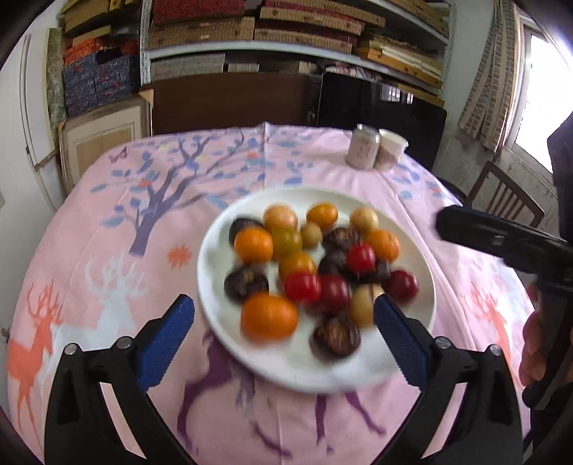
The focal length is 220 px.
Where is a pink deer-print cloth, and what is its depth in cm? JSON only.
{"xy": [116, 255], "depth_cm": 21.8}
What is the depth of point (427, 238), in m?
0.307
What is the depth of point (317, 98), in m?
1.008
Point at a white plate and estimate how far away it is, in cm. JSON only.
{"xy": [289, 363], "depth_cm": 15.9}
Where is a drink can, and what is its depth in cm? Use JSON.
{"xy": [365, 142], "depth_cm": 40.8}
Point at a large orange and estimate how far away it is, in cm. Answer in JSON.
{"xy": [269, 318], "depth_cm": 15.1}
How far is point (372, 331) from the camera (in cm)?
19.0
